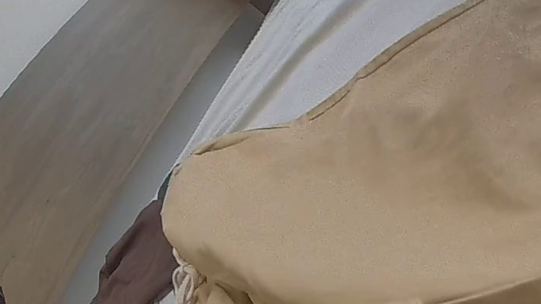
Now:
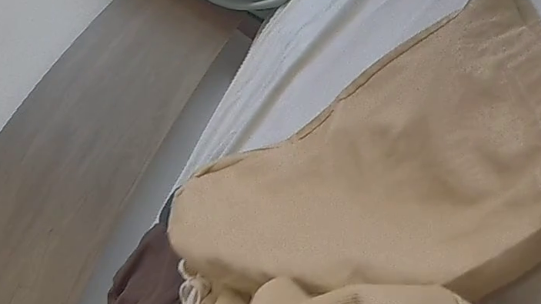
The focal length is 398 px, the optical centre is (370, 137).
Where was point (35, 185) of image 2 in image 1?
[34, 153]
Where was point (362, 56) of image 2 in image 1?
[385, 33]
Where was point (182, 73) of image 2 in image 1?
[191, 46]
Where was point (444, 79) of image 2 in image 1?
[489, 59]
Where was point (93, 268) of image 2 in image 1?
[89, 241]
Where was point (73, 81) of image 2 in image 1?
[78, 48]
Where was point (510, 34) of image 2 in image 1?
out of view
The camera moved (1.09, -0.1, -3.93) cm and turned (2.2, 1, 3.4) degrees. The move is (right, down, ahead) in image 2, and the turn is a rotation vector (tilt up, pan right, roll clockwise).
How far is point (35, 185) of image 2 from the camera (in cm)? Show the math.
Same point in image 1: (34, 153)
Lens distortion: too large to triangulate
Depth by eye ≈ 82.3 cm
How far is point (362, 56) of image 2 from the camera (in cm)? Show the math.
Same point in image 1: (385, 33)
Lens distortion: small
Corrected for the turn = (385, 33) rotated by (-2.2, -1, -3.4) degrees = (372, 49)
Disparity in x = 372 - 362 = 10 px
Pixels from centre = 372 - 370 = 2 px
Depth = (focal length × move right - pixels from centre × move ahead) / disparity = (398 × 1.09 - 2 × (-3.93)) / 10 = (433.82 - (-7.86)) / 10 = 441.68 / 10 = 44.2 cm
